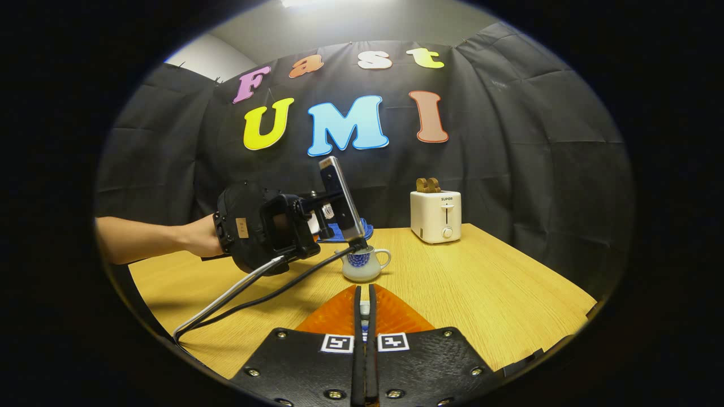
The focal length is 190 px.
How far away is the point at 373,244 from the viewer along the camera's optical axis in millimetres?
553

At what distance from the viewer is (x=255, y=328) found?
170mm

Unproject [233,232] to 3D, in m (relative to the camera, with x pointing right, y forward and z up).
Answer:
(-0.139, 0.158, -0.030)

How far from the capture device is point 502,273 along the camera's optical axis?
26.0 cm

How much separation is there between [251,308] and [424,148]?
0.821 meters

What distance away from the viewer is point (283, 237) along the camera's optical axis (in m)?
0.171

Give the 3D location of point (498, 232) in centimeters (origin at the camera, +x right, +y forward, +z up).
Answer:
(58.8, 62.0, -12.0)

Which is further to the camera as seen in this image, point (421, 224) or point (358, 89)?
point (358, 89)

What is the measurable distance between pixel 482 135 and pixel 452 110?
19.6cm

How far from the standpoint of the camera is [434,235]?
486 millimetres

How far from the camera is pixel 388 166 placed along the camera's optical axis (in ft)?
2.352

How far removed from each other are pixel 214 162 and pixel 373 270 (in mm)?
1071

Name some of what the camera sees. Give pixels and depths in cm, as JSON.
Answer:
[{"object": "toaster", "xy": [435, 216], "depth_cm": 47.8}]

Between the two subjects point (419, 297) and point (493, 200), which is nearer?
point (419, 297)

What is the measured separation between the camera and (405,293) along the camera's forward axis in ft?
0.888

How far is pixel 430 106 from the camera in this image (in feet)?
2.221

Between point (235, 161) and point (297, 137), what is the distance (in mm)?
388

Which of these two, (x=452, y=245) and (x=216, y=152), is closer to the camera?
(x=452, y=245)
